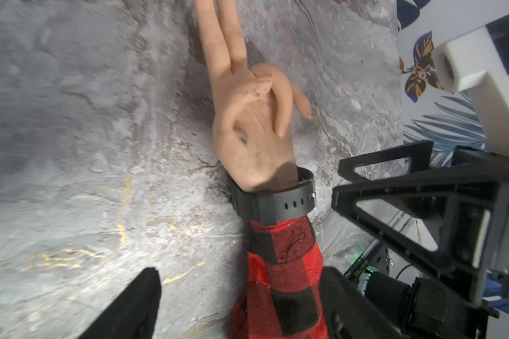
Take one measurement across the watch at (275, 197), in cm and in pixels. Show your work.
True span: about 7.0 cm
Edge pixels: (232, 203), (314, 192)
Apparent span = sqrt((314 - 232)^2 + (203 - 192)^2) = 83 px
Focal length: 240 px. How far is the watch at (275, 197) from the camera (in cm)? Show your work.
Depth = focal length * true span / apparent span = 240 * 7.0 / 83 = 20.2 cm
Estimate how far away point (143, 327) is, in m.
0.083
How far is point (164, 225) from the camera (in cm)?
18.8
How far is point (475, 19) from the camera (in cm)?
44.3
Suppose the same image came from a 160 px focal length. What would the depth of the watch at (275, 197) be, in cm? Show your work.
Depth = focal length * true span / apparent span = 160 * 7.0 / 83 = 13.5 cm
